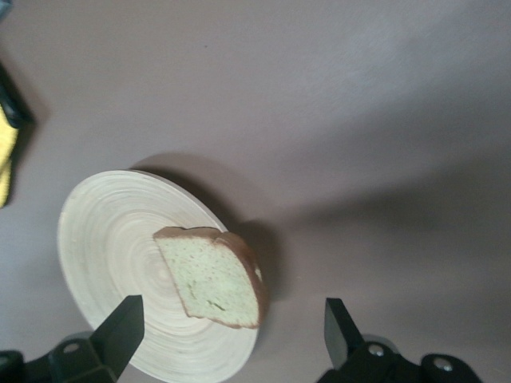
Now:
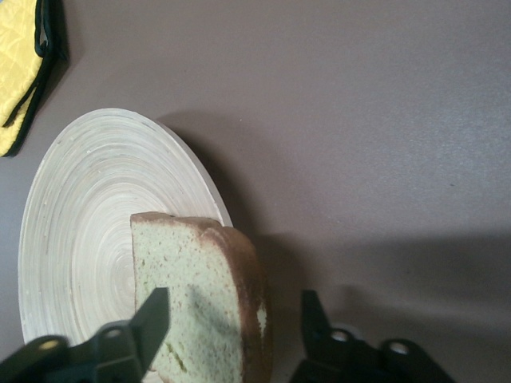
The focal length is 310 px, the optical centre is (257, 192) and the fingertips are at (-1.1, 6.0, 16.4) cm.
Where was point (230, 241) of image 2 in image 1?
[231, 242]
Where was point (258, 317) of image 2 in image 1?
[256, 273]
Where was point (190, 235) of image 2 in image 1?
[206, 243]
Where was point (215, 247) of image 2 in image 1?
[224, 247]
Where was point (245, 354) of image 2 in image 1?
[255, 292]
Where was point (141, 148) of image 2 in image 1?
[144, 191]
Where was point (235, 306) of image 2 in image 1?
[244, 272]
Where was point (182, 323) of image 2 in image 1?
[215, 287]
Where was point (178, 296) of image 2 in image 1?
[208, 274]
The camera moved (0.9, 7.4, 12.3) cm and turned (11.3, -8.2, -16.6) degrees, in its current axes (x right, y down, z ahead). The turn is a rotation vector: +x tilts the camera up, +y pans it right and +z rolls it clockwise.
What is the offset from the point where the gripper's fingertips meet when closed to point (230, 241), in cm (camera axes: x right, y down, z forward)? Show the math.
Match in image 1: (231, 242)
Lens distortion: small
Without the rotation = (231, 242) rotated by (-11.3, 8.2, 16.6) degrees = (252, 303)
Shift in y = 303 - 241 = 62 px
Pixels from centre = 303 - 192 = 111 px
Depth = (focal length * move down - pixels from centre * move ahead) / shift = (310 * 7.4 - 111 * 12.3) / 62 = (2294 - 1365.3) / 62 = 928.7 / 62 = 15.0 cm
Right of the camera = (x - centre x) * depth / focal length = (230 - 257) * 15.0 / 310 = -1.3 cm
Down from the camera = (y - centre y) * depth / focal length = (241 - 192) * 15.0 / 310 = 2.4 cm
Offset = (right, down, depth) - fingertips = (-1.3, 2.4, 15.0) - (-1.1, 6.0, 16.4) = (-0.2, -3.6, -1.4) cm
Between the fingers? no
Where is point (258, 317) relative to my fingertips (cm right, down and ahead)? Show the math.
Match in image 1: (256, 273)
Lens distortion: small
Without the rotation = (256, 273) rotated by (-11.3, 8.2, 16.6) degrees = (267, 345)
Shift in y = 345 - 317 = 28 px
Pixels from centre = 345 - 192 = 153 px
Depth = (focal length * move down - pixels from centre * move ahead) / shift = (310 * 7.4 - 153 * 12.3) / 28 = (2294 - 1881.9) / 28 = 412.1 / 28 = 14.7 cm
Right of the camera = (x - centre x) * depth / focal length = (258 - 257) * 14.7 / 310 = 0.0 cm
Down from the camera = (y - centre y) * depth / focal length = (317 - 192) * 14.7 / 310 = 5.9 cm
Offset = (right, down, depth) - fingertips = (0.0, 5.9, 14.7) - (-1.1, 6.0, 16.4) = (1.1, -0.1, -1.7) cm
Between the fingers? yes
